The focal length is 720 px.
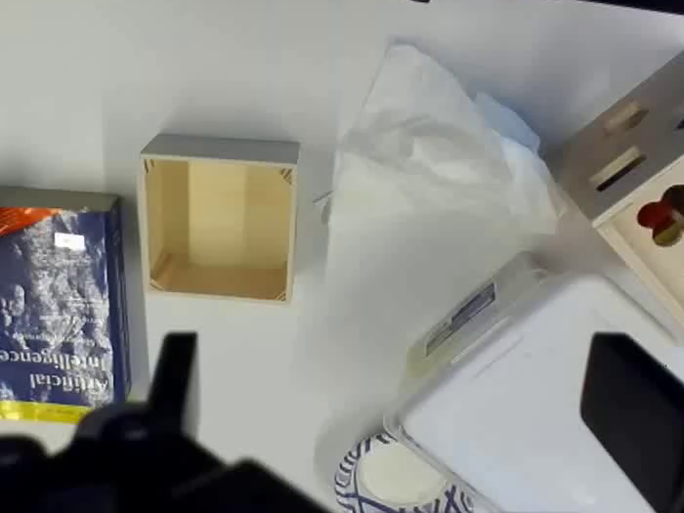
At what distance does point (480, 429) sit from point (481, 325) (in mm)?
87

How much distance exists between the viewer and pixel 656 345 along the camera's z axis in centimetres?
59.1

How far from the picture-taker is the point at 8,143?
64.4 centimetres

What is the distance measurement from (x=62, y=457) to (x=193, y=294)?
548 millimetres

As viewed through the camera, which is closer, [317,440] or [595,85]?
[595,85]

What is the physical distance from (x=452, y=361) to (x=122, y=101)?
1.203 ft

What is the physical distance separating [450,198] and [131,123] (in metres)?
0.294

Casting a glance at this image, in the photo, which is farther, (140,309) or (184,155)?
(140,309)

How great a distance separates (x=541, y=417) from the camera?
61.3cm

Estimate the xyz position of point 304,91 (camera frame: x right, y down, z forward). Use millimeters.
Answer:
(-34, -143, 625)

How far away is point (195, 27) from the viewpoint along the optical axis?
23.72 inches

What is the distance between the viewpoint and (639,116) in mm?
594

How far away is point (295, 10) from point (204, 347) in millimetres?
343

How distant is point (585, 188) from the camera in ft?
1.874

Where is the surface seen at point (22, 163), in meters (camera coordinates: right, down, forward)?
(-0.302, -0.089, 0.652)

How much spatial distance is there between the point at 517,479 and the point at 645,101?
328 mm

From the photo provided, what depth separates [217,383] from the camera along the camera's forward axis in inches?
29.55

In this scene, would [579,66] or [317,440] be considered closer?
[579,66]

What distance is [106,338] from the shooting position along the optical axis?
2.252ft

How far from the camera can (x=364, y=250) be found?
0.686 meters

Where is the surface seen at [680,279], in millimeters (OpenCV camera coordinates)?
(247, 18, 563)
